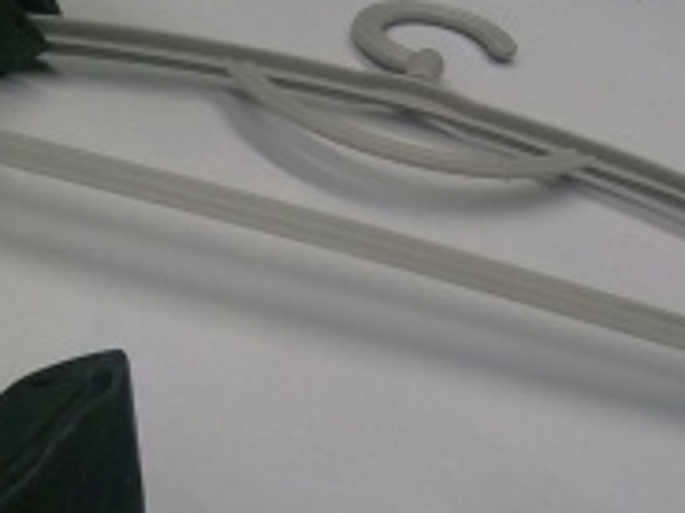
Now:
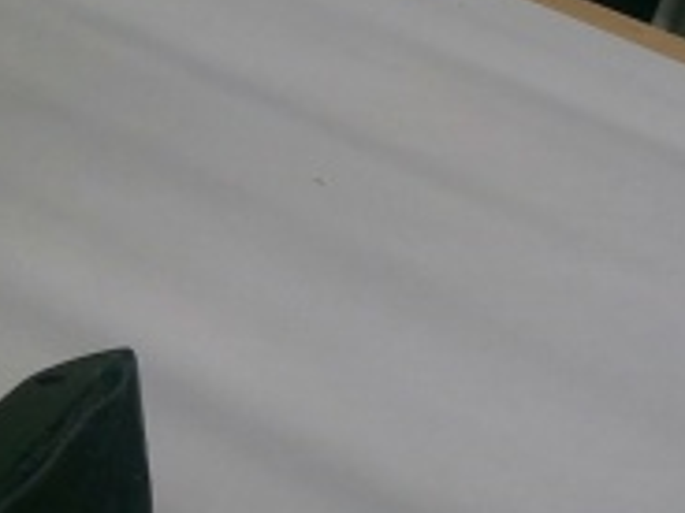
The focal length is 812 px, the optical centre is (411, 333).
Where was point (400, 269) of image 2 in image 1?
[586, 275]
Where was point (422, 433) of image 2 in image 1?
[614, 445]
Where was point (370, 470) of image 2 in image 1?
[564, 478]
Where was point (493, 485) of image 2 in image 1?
out of view
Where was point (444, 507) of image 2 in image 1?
out of view
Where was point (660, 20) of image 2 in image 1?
out of view
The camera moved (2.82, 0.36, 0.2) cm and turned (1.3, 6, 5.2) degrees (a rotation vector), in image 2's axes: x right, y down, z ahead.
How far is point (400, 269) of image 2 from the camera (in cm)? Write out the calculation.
In image 1: (586, 275)
Lens distortion: small
Without the rotation = (586, 275) rotated by (-1.3, -6, -5.2) degrees = (494, 283)
Parallax in x = 494 - 400 = 94 px
Pixels from centre = 494 - 411 = 83 px
Depth = (focal length · move right - pixels from centre · move ahead) / parallax = (812 · 2.82 - 83 · 0.2) / 94 = (2289.84 - 16.6) / 94 = 2273.24 / 94 = 24.2 cm
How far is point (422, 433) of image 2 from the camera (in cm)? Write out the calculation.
In image 1: (614, 445)
Lens distortion: small
Without the rotation = (614, 445) rotated by (-1.3, -6, -5.2) degrees = (536, 447)
Parallax in x = 536 - 422 = 114 px
Pixels from centre = 536 - 411 = 125 px
Depth = (focal length · move right - pixels from centre · move ahead) / parallax = (812 · 2.82 - 125 · 0.2) / 114 = (2289.84 - 25) / 114 = 2264.84 / 114 = 19.9 cm
